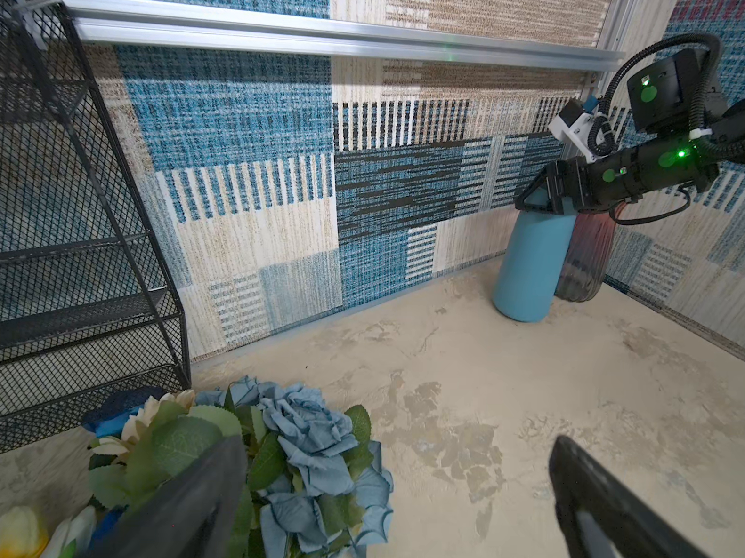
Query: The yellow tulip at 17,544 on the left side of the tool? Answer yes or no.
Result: yes
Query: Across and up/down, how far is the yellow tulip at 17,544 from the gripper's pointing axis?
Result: 299 mm to the left; 209 mm down
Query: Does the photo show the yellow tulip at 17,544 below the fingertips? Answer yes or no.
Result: yes
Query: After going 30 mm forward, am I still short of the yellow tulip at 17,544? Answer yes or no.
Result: yes
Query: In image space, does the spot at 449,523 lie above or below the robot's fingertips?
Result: below
